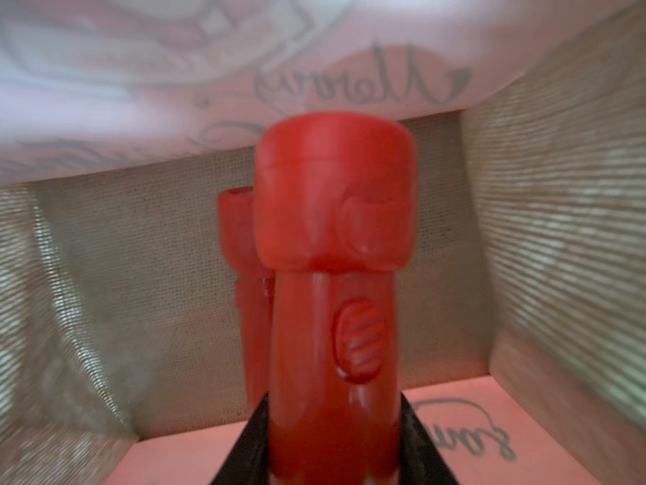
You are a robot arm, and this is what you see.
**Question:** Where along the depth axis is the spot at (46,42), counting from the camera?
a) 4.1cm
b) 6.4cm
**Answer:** b

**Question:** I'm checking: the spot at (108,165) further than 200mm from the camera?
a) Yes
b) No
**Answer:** b

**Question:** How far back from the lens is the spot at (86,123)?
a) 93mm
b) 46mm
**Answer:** a

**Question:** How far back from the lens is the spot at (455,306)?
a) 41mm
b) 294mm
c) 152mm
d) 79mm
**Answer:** c

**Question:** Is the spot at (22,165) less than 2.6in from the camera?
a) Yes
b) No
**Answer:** b

